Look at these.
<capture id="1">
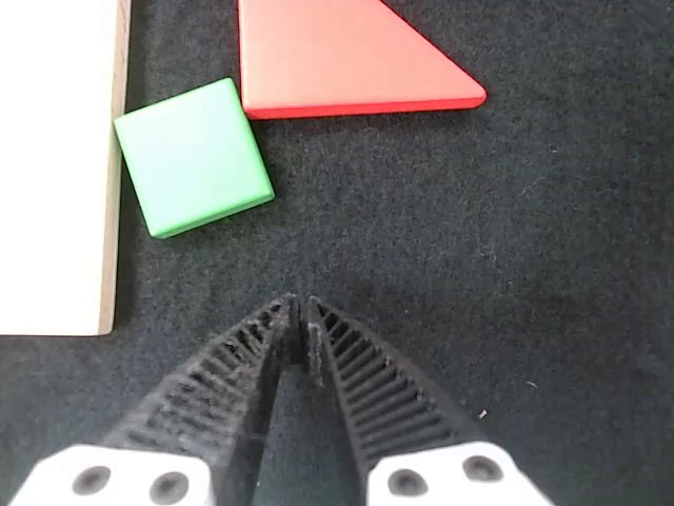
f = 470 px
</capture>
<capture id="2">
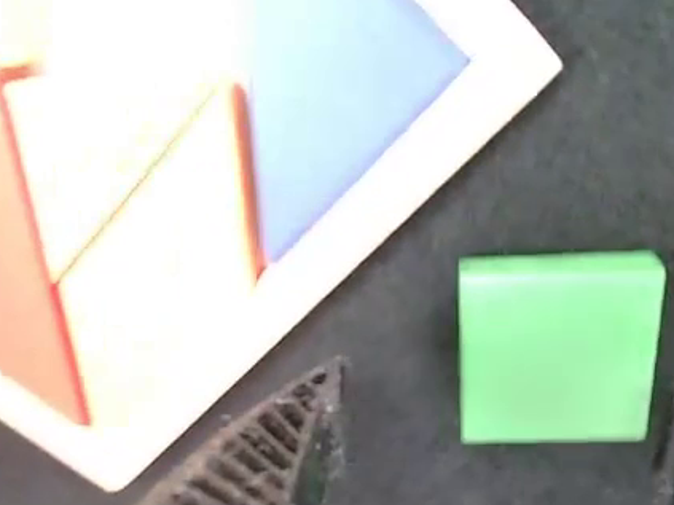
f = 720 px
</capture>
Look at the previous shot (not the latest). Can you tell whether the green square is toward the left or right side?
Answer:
Left.
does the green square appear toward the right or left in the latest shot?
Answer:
Right.
